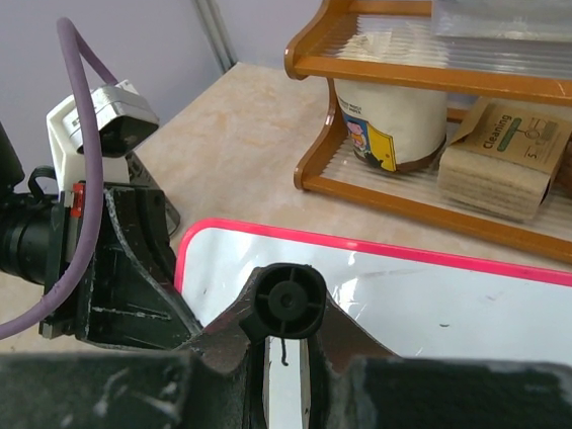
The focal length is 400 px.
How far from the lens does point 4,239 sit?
0.262 m

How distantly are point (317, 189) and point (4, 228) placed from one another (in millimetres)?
316

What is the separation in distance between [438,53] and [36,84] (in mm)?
537

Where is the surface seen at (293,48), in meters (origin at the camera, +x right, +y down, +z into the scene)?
(0.007, -0.169, 0.404)

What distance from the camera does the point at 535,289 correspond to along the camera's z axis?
0.183m

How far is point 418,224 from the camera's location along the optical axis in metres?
0.435

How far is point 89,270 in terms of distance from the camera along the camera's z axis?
0.798 ft

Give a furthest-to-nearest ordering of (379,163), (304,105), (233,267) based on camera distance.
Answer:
1. (304,105)
2. (379,163)
3. (233,267)

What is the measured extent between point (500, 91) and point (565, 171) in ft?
0.449

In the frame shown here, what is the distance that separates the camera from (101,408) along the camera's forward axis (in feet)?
0.103

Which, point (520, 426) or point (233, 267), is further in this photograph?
point (233, 267)

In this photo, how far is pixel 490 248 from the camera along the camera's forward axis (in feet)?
1.291

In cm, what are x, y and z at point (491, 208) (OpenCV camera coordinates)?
(21.1, -0.6, 39.8)

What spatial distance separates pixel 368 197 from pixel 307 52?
0.171 m

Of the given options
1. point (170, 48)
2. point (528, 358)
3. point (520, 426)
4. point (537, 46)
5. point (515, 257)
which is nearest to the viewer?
point (520, 426)

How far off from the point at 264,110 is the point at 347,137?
0.174 m

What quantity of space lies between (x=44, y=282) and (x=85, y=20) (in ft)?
1.661

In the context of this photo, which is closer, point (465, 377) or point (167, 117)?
point (465, 377)

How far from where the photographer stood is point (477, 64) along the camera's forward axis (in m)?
0.350

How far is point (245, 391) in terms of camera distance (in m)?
0.066

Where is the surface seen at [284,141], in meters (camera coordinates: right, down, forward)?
(-0.001, -0.108, 0.589)

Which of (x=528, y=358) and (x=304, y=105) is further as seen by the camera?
(x=304, y=105)

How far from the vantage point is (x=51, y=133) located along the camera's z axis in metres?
0.240
